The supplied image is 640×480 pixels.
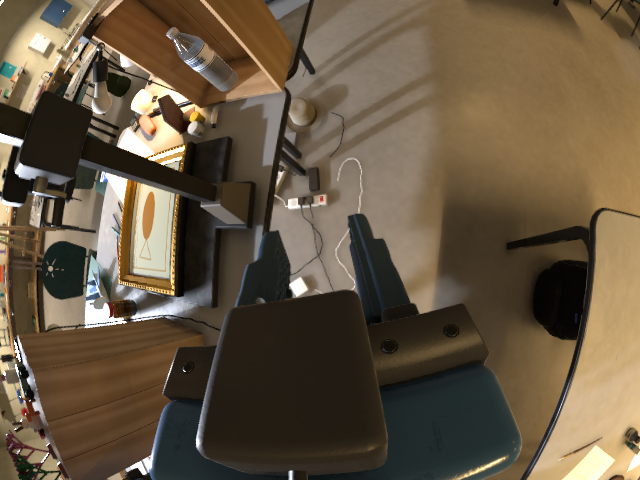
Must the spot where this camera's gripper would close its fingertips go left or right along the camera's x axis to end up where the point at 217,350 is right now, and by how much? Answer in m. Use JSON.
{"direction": "left", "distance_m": 0.019}

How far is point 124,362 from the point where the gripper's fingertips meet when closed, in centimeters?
56.4

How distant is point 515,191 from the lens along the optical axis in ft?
3.54

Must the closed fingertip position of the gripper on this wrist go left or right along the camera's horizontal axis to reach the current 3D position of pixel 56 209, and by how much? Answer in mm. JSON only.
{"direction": "left", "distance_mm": 343}

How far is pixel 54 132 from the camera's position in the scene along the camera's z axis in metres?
0.18

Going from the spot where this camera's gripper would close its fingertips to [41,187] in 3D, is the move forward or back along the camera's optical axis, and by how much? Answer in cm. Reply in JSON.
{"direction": "forward", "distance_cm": 3.4}

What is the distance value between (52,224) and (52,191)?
0.04 meters

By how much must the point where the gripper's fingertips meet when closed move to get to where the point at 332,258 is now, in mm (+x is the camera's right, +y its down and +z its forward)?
(66, 94, 1193)

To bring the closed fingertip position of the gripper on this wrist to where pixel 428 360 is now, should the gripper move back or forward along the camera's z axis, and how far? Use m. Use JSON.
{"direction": "back", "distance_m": 0.101}

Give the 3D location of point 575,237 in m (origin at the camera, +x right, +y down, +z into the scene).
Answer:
(0.731, -0.007, 0.502)

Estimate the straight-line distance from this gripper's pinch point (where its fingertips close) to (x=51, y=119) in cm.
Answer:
35.5

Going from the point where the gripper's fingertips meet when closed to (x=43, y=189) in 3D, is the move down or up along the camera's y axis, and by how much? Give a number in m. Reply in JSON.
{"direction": "up", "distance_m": 0.065}

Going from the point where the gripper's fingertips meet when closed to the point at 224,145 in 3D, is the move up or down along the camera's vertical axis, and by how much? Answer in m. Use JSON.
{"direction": "up", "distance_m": 0.267}

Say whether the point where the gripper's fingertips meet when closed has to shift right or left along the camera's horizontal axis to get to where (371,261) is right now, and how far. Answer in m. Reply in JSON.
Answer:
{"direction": "right", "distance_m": 0.023}

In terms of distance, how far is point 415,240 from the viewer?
122.9cm

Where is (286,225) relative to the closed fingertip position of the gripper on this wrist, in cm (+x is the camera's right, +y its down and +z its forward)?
(-18.4, -8.1, 129.1)

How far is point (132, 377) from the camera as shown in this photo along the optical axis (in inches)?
17.11

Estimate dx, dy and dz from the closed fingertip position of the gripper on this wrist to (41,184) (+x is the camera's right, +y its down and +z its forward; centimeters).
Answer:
(-34.7, -7.1, 3.3)

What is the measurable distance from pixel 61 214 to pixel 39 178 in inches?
2.34
